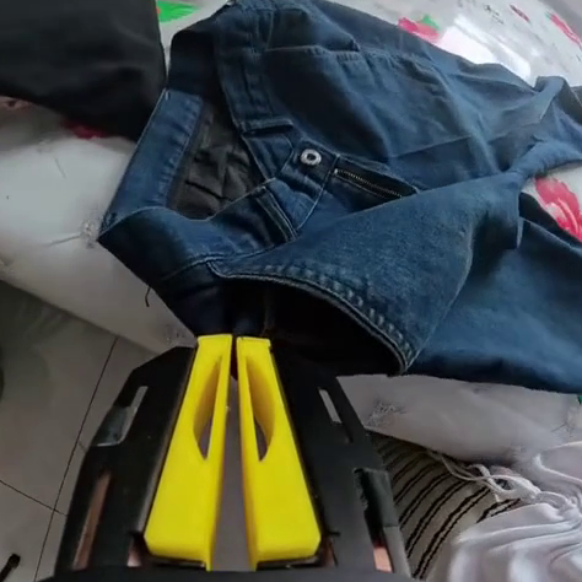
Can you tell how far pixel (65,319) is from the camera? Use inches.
That's 36.5 in.
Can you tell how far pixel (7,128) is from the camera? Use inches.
That's 9.5 in.
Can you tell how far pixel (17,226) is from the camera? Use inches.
That's 8.8 in.
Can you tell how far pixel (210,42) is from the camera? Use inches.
That's 11.2 in.
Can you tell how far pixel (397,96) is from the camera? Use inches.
That's 13.8 in.
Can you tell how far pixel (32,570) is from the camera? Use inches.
That's 24.2 in.
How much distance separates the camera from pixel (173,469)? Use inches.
Approximately 2.6 in.
